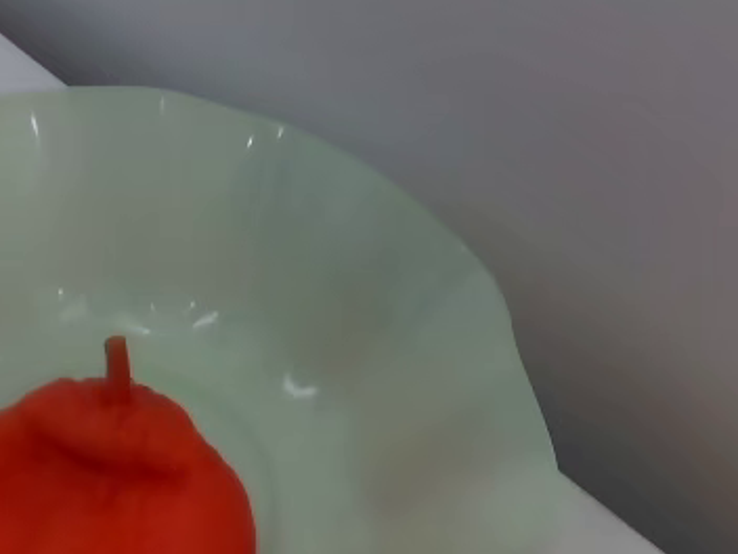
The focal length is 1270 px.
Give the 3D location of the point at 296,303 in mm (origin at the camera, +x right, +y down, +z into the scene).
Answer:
(-22, 8, 380)

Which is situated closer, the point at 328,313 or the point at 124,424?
the point at 124,424

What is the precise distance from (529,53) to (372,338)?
0.09 meters

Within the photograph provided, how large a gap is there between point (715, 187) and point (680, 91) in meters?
0.03

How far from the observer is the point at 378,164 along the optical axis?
0.41m

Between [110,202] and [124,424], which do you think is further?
[110,202]

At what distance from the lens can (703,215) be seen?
0.34m

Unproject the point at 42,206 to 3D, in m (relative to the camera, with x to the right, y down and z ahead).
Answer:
(-0.094, -0.020, 0.367)

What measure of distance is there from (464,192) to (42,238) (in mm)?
126

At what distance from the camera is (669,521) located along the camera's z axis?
1.349 feet

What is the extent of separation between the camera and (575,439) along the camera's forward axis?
419mm

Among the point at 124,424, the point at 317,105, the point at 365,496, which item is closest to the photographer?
the point at 124,424

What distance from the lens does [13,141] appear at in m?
0.36

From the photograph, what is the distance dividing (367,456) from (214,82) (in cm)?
15.0

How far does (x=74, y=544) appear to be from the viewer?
0.896 ft

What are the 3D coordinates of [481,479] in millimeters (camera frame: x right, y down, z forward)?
(29, 53, 330)

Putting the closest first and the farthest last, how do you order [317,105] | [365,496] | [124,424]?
1. [124,424]
2. [365,496]
3. [317,105]

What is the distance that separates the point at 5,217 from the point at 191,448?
0.11m

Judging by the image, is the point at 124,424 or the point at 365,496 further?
the point at 365,496

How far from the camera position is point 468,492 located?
0.33 m

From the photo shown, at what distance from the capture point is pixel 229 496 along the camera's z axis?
0.961ft

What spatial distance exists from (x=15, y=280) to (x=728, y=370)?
0.21 meters

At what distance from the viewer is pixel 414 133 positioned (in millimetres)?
389
